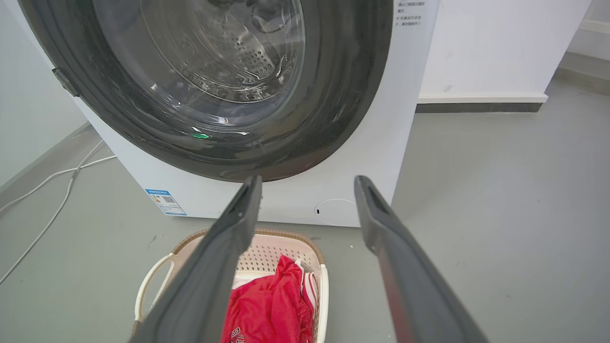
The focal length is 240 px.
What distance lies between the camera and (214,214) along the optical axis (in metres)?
0.60

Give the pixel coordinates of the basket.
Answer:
[281,249]

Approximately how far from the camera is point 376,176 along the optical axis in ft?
1.40
